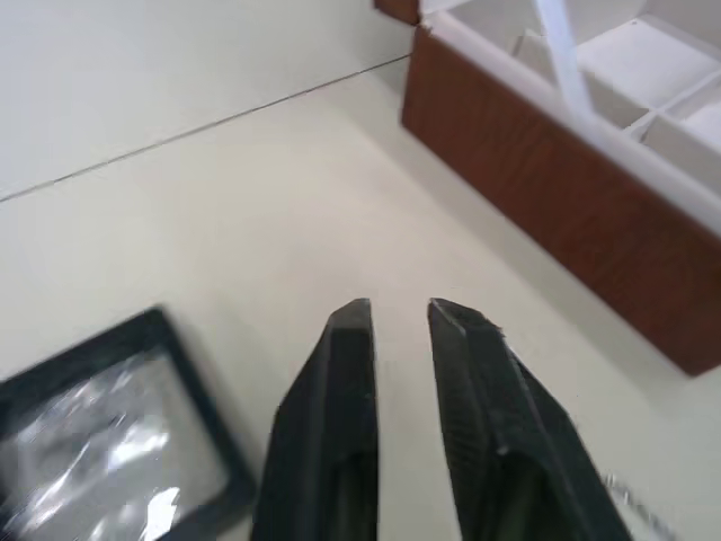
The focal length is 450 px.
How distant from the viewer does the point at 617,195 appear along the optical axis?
161 millimetres

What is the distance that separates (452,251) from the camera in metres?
0.195

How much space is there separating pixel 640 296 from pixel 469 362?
5.55 inches

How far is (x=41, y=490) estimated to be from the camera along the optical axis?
13.4 centimetres

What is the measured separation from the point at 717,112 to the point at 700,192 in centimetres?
15.6

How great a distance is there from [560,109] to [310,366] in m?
0.147

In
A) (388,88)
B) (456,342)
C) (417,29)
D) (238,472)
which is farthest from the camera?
(388,88)

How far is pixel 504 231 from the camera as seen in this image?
8.00 inches

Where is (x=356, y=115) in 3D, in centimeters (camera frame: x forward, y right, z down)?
(24.2, -0.2, -8.4)

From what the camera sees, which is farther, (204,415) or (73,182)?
(73,182)

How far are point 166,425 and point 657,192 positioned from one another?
185 millimetres

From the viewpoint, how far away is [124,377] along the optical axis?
15.4cm

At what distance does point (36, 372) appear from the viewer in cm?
13.7

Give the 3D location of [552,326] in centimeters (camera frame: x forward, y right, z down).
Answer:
(17.9, 7.8, 2.3)

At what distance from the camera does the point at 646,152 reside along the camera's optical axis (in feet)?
0.503

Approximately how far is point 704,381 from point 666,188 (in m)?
0.080

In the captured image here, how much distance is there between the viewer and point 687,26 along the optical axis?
295 millimetres

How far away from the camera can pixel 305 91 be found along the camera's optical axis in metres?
0.251

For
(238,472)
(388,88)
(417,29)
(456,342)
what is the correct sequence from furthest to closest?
(388,88)
(417,29)
(238,472)
(456,342)

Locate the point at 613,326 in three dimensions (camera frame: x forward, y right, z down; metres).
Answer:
(0.181, 0.104, 0.023)

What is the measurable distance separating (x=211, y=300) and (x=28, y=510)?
8.4 centimetres
